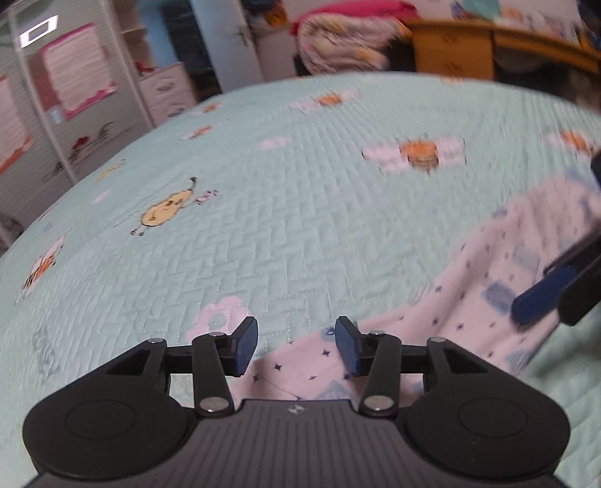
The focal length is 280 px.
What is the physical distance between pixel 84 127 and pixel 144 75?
598mm

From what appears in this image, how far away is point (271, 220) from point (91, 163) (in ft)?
6.262

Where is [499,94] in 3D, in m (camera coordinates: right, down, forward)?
(0.517, -0.408, 0.478)

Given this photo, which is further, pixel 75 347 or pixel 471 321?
pixel 75 347

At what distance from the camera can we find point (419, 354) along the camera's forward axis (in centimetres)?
9.6

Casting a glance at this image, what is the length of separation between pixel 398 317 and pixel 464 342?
1.78 inches

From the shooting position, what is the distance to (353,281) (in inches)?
7.81

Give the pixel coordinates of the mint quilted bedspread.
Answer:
(301, 195)

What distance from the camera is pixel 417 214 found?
23.5 centimetres

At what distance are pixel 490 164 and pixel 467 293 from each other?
215 mm

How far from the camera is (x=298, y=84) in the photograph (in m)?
0.855

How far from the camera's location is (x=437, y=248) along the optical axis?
0.653 feet

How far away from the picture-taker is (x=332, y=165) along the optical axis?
34.1 centimetres

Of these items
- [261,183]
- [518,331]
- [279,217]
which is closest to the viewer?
[518,331]

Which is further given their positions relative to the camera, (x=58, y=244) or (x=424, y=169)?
(x=58, y=244)

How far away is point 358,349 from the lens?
4.16 inches

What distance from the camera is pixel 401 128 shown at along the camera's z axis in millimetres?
392

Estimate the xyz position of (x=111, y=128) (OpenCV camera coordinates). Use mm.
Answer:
(-1275, -881, 1486)
